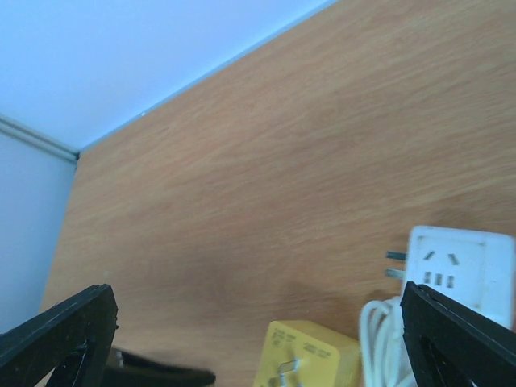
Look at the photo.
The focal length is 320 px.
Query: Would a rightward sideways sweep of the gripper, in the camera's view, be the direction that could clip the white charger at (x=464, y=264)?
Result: Yes
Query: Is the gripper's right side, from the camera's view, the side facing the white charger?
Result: Yes
